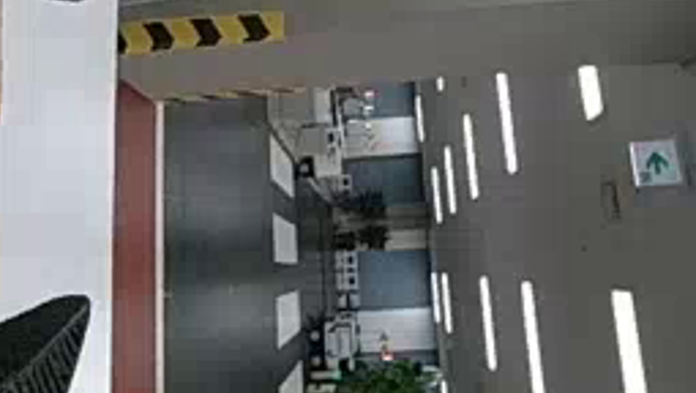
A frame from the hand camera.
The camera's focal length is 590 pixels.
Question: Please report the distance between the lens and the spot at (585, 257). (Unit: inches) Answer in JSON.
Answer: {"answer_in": 181.6}

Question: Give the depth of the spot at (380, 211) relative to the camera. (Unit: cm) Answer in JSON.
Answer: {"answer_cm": 1086.9}

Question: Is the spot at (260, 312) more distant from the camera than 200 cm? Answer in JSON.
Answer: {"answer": true}

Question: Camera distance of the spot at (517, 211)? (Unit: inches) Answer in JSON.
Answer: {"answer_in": 257.8}

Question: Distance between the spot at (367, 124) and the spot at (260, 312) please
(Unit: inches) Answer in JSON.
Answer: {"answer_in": 213.4}

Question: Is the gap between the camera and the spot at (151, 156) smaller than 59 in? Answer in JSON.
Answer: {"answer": false}

